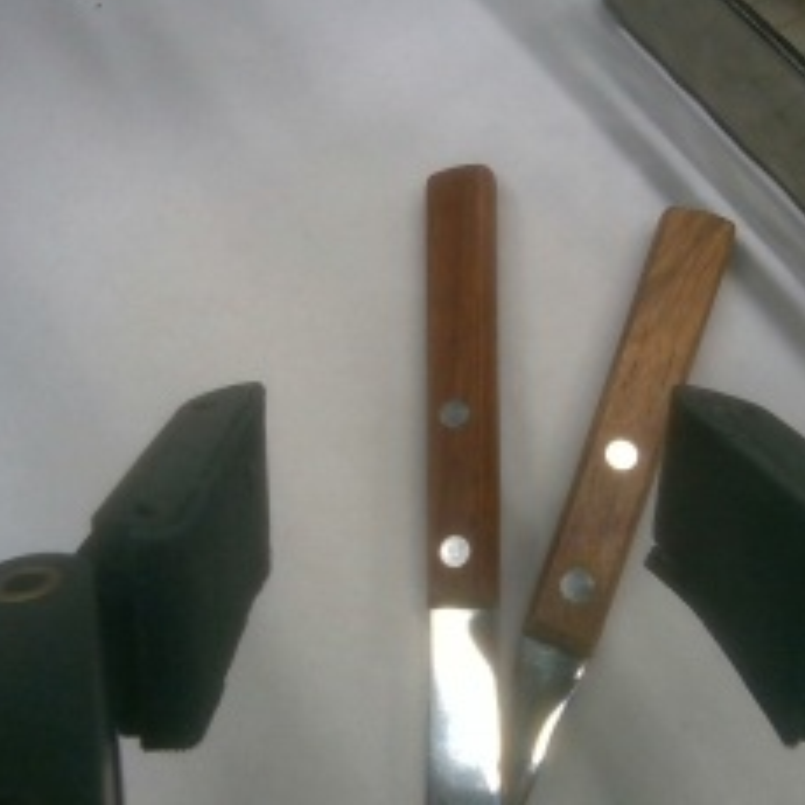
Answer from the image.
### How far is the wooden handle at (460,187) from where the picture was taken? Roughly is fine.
Approximately 17 cm.

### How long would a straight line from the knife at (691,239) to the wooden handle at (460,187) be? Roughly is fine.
Approximately 5 cm.

